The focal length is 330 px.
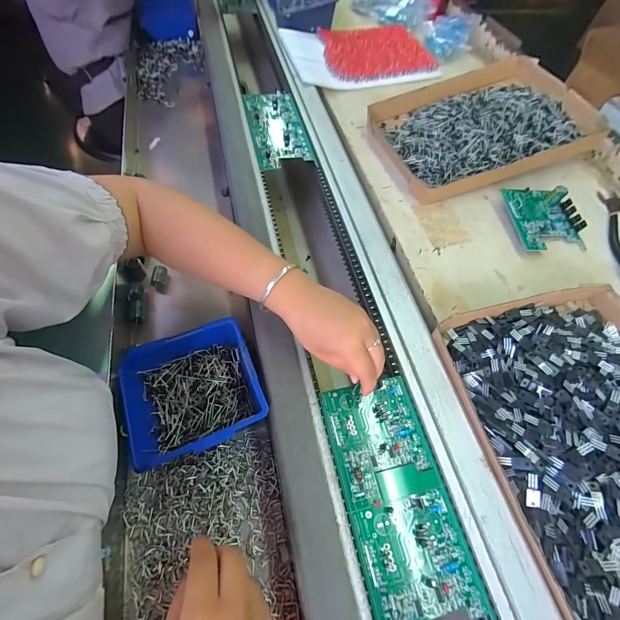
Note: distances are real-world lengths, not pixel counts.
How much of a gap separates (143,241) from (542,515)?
1.511ft

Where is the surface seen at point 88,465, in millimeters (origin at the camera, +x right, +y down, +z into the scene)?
(-162, 114, 239)

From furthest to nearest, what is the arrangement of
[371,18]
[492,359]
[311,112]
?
[371,18] → [311,112] → [492,359]

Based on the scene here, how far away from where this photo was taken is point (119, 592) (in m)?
0.28

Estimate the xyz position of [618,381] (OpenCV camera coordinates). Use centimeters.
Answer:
(32.0, 7.4, 33.9)

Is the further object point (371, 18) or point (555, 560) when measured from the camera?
point (371, 18)

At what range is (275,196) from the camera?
0.65 meters

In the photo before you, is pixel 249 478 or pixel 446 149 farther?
pixel 446 149

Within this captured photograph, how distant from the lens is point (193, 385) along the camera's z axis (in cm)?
35.7

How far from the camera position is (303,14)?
2.702 ft

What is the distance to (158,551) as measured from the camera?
0.30 m

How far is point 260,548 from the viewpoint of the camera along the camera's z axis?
1.009ft

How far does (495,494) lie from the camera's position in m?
0.30

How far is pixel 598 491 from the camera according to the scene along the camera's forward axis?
29.0 cm

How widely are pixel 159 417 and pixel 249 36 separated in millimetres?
1141

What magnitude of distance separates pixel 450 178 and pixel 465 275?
6.73 inches

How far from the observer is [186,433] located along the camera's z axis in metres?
0.33

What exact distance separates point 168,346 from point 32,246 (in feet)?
0.52

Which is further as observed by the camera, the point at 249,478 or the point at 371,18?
the point at 371,18

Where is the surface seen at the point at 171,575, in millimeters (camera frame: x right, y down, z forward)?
(-123, 237, 292)

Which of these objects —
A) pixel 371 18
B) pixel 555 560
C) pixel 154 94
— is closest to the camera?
pixel 555 560

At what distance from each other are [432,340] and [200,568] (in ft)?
0.98

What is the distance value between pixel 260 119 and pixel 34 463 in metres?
0.60
